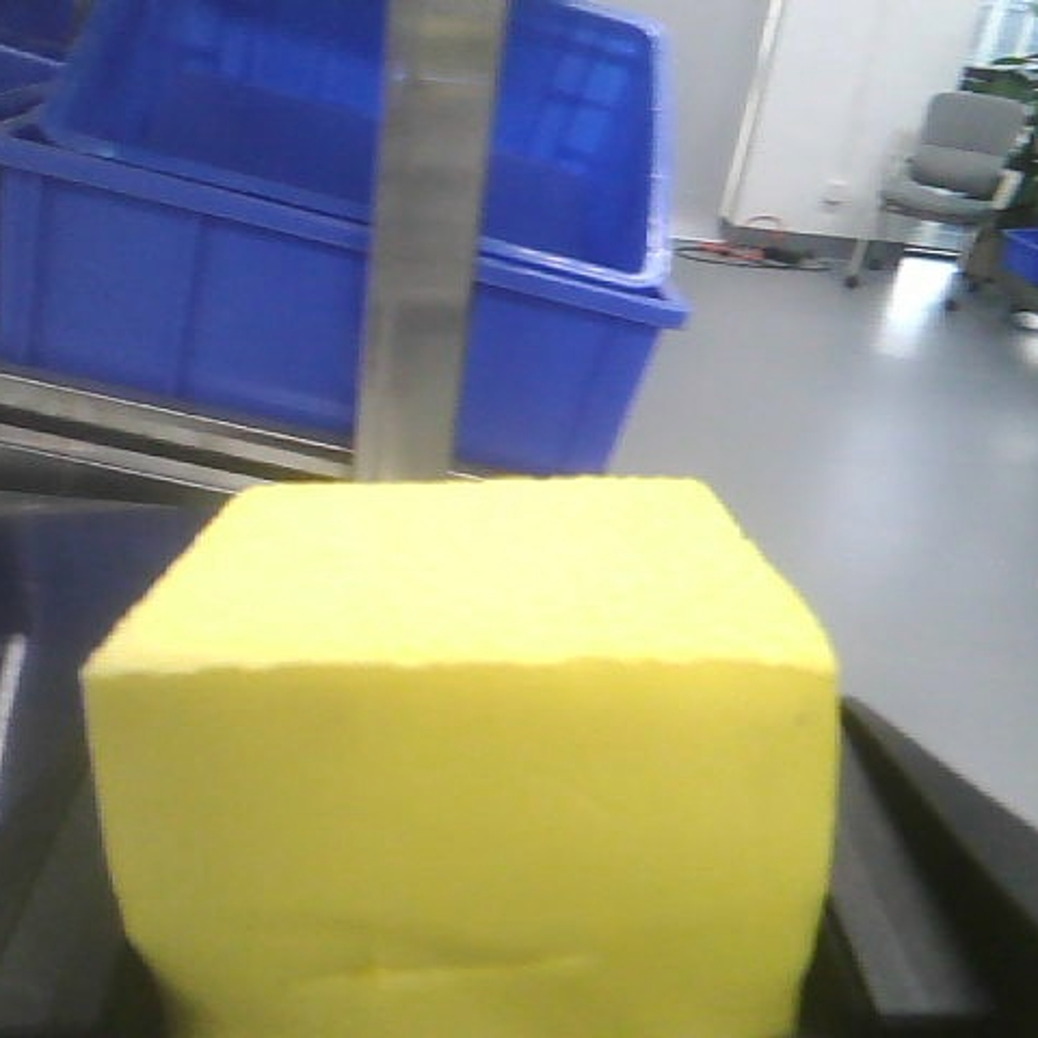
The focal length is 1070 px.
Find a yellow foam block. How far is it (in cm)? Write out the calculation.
Location: (474, 738)
Edges: (91, 756), (837, 756)
Size in pixels = 837 − 91 = 746 px
Real size ≈ 5.4 cm
Distance from the camera = focal length × real size / size in pixels = 1070 × 5.4 / 746 = 7.7 cm
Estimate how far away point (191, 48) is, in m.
0.874
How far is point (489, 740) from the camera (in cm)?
7.5
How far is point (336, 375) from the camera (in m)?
0.709
